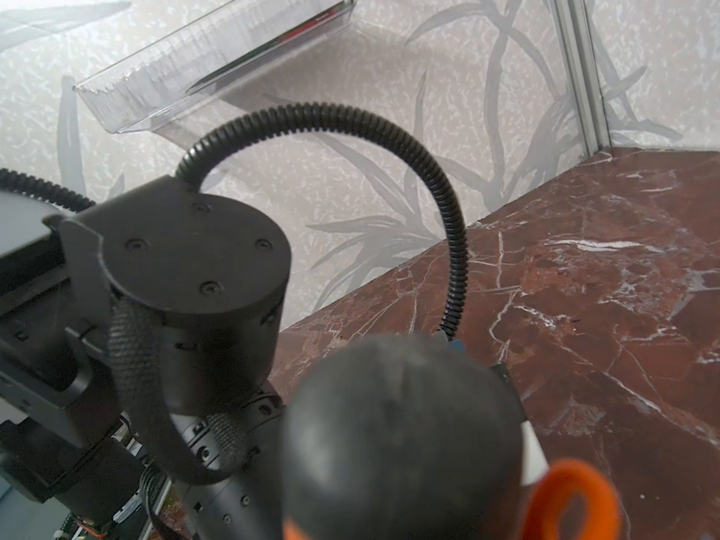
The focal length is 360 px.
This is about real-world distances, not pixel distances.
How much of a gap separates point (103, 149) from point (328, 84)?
35.6 cm

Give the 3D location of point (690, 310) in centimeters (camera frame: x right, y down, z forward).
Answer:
(23.8, 2.7, 23.9)

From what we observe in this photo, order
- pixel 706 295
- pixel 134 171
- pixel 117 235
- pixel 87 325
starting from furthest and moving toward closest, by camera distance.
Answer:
pixel 134 171 > pixel 706 295 > pixel 87 325 > pixel 117 235

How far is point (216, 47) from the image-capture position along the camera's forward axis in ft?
1.546

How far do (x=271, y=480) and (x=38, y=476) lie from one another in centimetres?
31.1

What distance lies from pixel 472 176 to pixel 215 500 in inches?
23.85

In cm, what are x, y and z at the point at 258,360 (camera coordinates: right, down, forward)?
(-3.8, 3.2, 13.9)

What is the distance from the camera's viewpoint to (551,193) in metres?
0.519

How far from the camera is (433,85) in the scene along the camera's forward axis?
1.943ft

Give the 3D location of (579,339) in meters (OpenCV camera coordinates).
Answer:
(0.175, 0.052, 0.271)

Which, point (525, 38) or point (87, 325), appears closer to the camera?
point (87, 325)

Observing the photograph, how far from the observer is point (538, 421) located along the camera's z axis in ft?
0.760

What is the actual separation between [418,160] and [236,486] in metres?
0.143

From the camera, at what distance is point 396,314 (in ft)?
1.493

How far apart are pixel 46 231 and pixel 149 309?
0.429ft

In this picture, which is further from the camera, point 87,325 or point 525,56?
point 525,56

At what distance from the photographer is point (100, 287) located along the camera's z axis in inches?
5.11

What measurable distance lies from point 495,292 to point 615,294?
0.116 meters

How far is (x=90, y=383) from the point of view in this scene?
16.1 cm

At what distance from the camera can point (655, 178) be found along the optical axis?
0.408 m

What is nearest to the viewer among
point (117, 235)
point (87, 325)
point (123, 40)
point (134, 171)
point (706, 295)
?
point (117, 235)

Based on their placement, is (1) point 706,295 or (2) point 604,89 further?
(2) point 604,89

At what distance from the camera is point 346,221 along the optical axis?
0.650m
